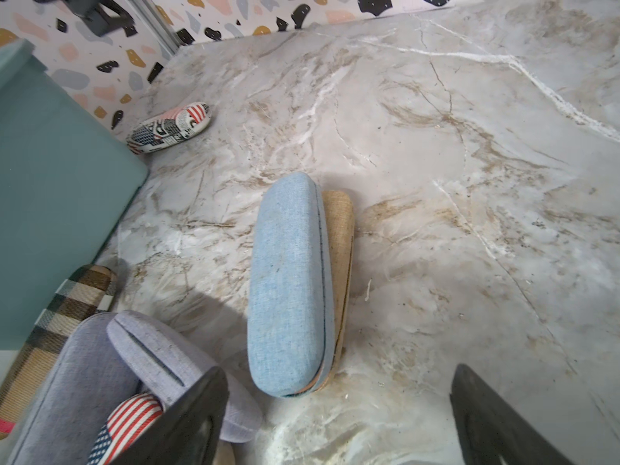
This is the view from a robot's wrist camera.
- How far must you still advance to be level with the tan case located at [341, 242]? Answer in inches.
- About 5 inches
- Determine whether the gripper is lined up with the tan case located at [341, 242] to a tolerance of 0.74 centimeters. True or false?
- False
